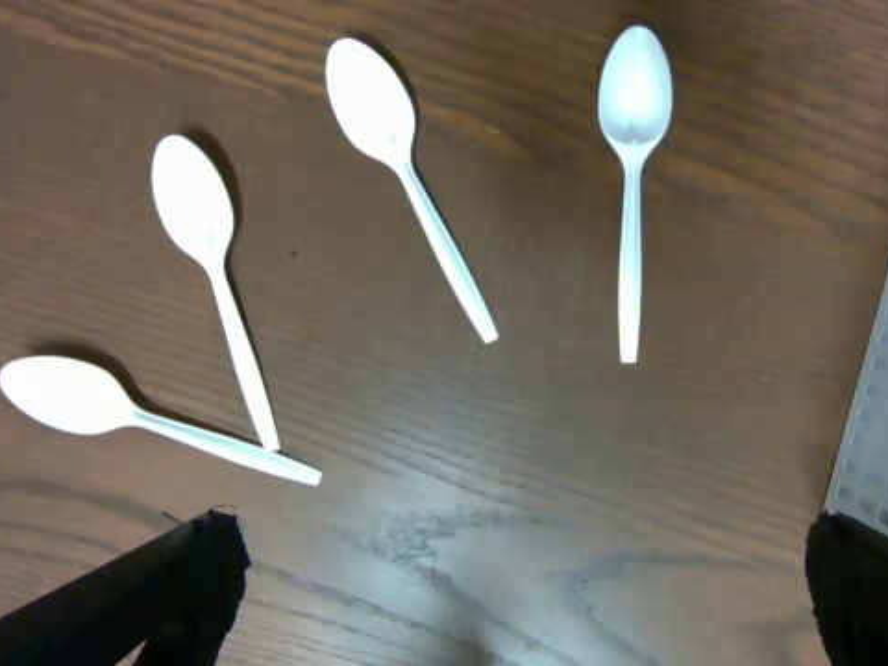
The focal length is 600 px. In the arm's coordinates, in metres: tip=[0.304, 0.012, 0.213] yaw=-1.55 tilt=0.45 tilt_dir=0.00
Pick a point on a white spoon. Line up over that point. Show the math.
White spoon: pixel (60, 389)
Spot straight below the gripper: (512, 393)
Offset right in the image ≈ -0.237 m
Offset up in the image ≈ 0.000 m
Image right, in the arm's axes = (cos(yaw), sin(yaw)) = (cos(-1.55), sin(-1.55)) = (0.021, -1.000)
Image up, in the arm's axes = (-sin(yaw), cos(yaw)) = (1.000, 0.021)
Move = offset right × image right + offset up × image up = -0.237 × (0.021, -1.000) + 0.000 × (1.000, 0.021) = (-0.005, 0.237) m
Goal = tip + move = (0.304, 0.012) + (-0.005, 0.237) = (0.299, 0.249) m
Length of the move = √((-0.005)² + 0.237²) = 0.237 m
Lined up before the move (within 0.02 m)? 0.237 ≥ 0.02, so no
